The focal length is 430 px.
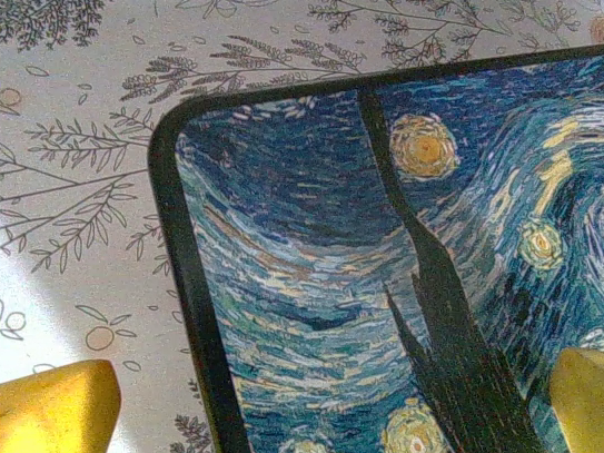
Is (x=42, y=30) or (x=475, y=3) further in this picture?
(x=475, y=3)

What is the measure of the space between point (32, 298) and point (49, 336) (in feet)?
0.05

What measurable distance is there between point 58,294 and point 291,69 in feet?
0.43

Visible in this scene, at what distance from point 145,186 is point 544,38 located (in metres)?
0.23

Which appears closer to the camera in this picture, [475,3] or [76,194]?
[76,194]

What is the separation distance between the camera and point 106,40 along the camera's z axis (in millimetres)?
181

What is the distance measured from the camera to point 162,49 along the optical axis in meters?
0.18

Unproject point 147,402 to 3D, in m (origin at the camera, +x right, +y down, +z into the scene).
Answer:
(-0.052, 0.059, 0.149)

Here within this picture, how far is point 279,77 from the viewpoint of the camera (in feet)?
0.64

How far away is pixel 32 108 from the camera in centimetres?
16.7

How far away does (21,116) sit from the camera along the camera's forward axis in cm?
16.6

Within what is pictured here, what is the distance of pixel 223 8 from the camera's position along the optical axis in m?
0.20

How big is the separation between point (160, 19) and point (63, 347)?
0.451 ft

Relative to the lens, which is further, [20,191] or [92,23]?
[92,23]

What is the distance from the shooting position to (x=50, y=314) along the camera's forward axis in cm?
15.1

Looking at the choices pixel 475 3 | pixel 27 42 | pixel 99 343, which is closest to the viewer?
pixel 99 343

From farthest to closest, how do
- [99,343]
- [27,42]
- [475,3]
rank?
1. [475,3]
2. [27,42]
3. [99,343]

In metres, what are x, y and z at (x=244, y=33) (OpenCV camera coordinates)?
(-0.026, -0.087, 0.196)

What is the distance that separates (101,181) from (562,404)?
0.16 m

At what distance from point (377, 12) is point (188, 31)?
0.10 m

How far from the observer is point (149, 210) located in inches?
6.55

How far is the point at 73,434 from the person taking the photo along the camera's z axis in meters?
0.08

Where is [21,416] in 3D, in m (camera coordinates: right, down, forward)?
(-0.045, 0.030, 0.072)
